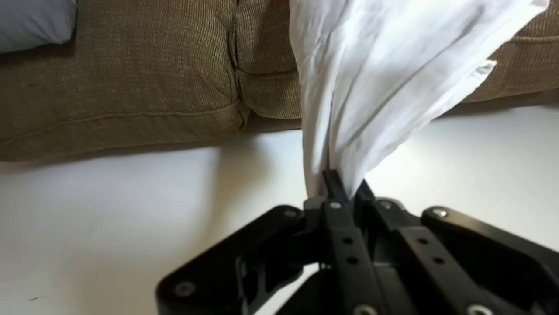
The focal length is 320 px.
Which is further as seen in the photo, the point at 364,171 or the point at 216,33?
the point at 216,33

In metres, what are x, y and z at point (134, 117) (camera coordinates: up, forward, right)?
(0.073, 0.571, -0.262)

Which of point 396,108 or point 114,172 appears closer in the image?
point 396,108

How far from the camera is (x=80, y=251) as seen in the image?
25.13 inches

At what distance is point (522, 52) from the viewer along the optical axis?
16.17 inches

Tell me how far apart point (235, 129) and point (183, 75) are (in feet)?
0.454

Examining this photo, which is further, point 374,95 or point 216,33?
point 216,33

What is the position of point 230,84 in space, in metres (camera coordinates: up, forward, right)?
(0.121, 0.527, -0.083)

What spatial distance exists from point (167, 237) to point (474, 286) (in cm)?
61.5

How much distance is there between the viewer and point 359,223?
13.9 cm

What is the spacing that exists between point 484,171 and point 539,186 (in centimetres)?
7.3

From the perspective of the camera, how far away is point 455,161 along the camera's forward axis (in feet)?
1.752

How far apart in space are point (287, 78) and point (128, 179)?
1.459 ft

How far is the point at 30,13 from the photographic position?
472mm

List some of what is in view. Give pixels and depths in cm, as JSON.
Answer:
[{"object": "sofa backrest", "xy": [153, 74], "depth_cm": 51.4}, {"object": "towel", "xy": [375, 83], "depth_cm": 15.8}]

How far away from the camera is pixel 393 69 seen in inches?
6.25

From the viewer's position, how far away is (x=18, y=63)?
1.785 ft

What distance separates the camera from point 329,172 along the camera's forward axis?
0.159m
